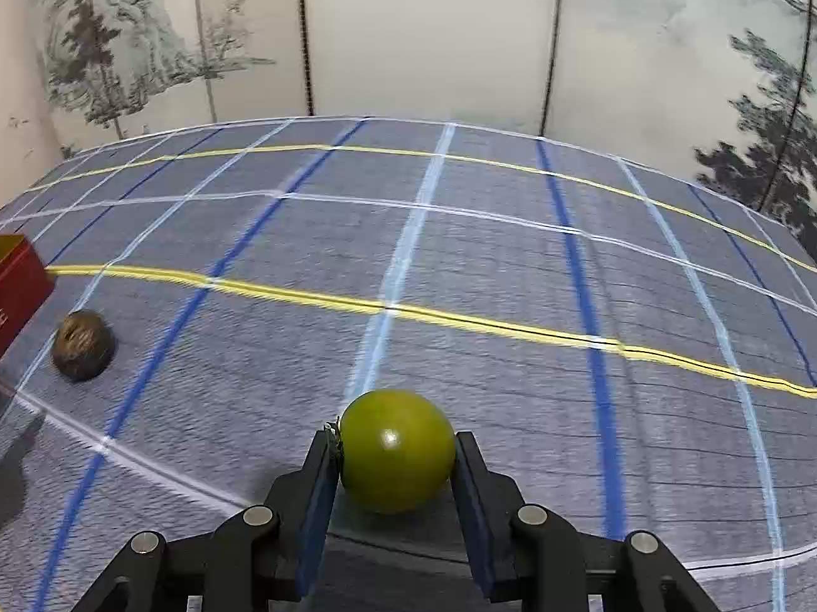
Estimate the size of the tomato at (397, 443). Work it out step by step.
Physical size ≈ 3.5 cm
Edge pixels: (394, 389), (401, 511)
Apparent size = √((401 - 394)² + (511 - 389)²) = 122 px
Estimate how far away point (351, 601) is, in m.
0.101
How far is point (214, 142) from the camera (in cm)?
39.9
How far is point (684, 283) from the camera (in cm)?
20.8
